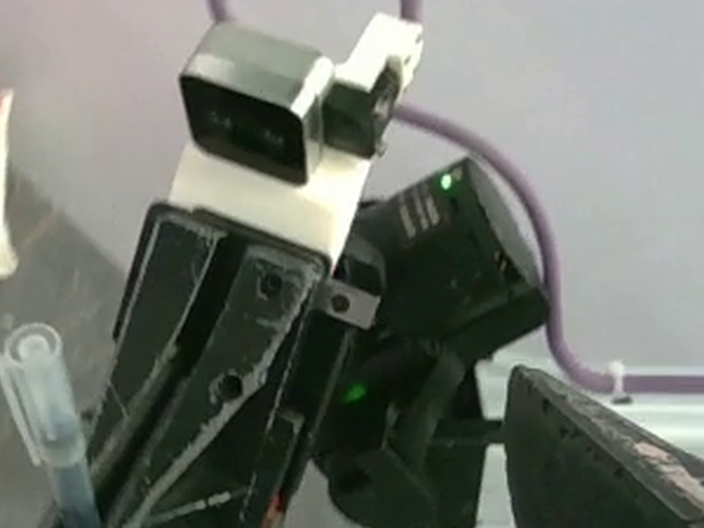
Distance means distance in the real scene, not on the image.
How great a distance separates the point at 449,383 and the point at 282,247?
0.414 feet

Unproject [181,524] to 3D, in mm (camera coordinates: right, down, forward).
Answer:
(-51, 78, 299)

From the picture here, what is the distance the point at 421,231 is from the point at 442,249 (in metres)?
0.010

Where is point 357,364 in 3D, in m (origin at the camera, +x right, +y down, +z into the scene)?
(0.001, 0.040, 0.407)

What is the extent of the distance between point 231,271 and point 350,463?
0.429ft

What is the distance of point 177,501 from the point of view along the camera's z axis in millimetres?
291

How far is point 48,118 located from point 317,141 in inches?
25.32

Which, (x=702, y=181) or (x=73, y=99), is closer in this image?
(x=702, y=181)

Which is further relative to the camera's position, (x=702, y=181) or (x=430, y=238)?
(x=702, y=181)

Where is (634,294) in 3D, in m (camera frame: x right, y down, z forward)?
(0.208, 0.023, 0.792)

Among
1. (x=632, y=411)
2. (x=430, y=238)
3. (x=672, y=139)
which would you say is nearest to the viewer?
(x=430, y=238)

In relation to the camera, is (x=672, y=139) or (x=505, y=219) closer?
(x=505, y=219)

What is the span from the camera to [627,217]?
773mm

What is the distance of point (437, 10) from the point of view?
2.495 feet

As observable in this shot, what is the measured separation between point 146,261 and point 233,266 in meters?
0.027

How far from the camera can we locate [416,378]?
40.6cm

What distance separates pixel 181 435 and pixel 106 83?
636 millimetres

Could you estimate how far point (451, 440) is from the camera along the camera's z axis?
41.6 centimetres

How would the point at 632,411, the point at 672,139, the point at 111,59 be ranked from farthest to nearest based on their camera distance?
1. the point at 111,59
2. the point at 672,139
3. the point at 632,411

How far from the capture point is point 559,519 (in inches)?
5.02

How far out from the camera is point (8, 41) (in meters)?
0.877

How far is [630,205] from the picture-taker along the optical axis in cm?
76.9

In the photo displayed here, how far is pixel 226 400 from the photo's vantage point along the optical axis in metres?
0.292
